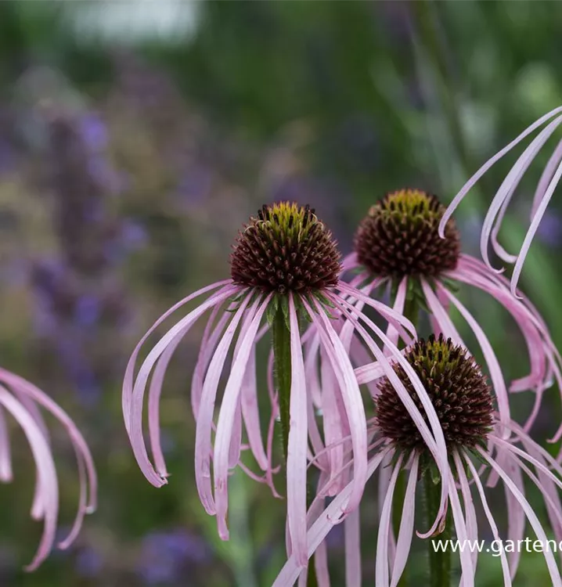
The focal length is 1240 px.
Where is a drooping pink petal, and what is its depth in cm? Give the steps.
Position in the image: (296, 444)
Edges: (291, 293), (300, 566)
Apparent span = √((300 − 291)² + (566 − 293)²) = 273 px
Physical span ≈ 5.7 cm
Distance = focal length × physical span ÷ apparent span = 1240 × 5.7 ÷ 273 = 25.9 cm
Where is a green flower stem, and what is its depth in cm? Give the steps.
Position in the image: (282, 372)
Edges: (279, 304), (286, 461)
Apparent span = √((286 − 279)² + (461 − 304)²) = 157 px
Physical span ≈ 3.8 cm
Distance = focal length × physical span ÷ apparent span = 1240 × 3.8 ÷ 157 = 30.0 cm
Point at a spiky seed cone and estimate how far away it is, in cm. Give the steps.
Position in the image: (444, 393)
Edges: (376, 415), (486, 382)
Apparent span = √((486 − 376)² + (415 − 382)²) = 115 px
Physical span ≈ 2.8 cm
Distance = focal length × physical span ÷ apparent span = 1240 × 2.8 ÷ 115 = 30.2 cm
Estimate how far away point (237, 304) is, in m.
0.315
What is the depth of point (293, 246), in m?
0.325
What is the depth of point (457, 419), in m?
0.303
